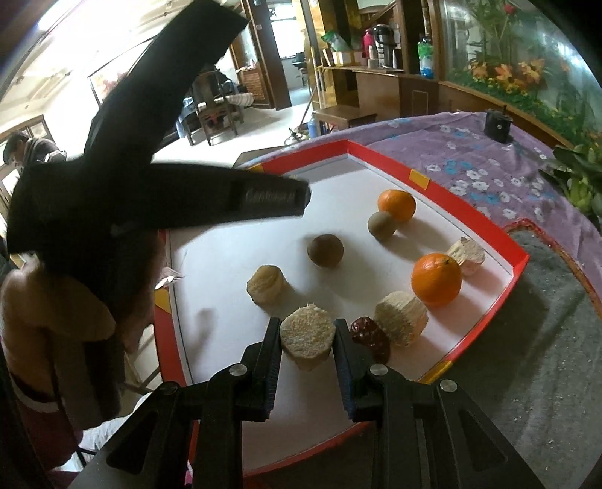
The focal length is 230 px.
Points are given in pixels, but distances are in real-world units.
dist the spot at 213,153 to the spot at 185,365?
Between the spot at 213,153 and the spot at 185,365, the distance is 274.9 cm.
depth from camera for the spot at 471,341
The distance between the lens and the spot at 471,341 is 9.3 cm.
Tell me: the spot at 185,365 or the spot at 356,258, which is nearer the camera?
Between the spot at 185,365 and the spot at 356,258, the one closer to the camera is the spot at 185,365.
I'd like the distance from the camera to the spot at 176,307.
From the viewpoint of this photo, the spot at 176,307 is 16.7 cm away.
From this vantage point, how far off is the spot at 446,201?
The depth at the spot at 446,201 is 18.3 cm.
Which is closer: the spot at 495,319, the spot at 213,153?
Checking the spot at 495,319 against the spot at 213,153, the one with less depth is the spot at 495,319.
